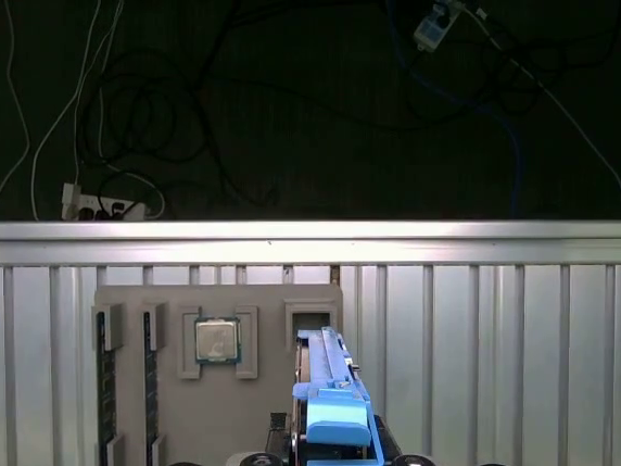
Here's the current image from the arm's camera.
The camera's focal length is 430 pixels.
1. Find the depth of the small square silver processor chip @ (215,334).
Around 34.5 centimeters.
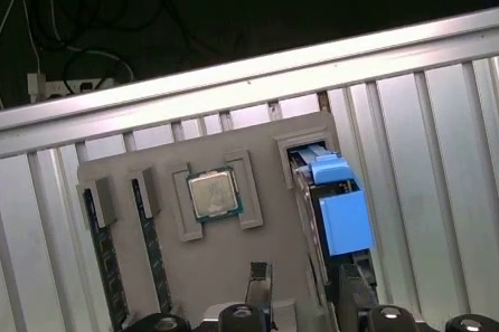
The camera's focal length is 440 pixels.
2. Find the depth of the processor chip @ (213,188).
Around 33.6 centimeters.
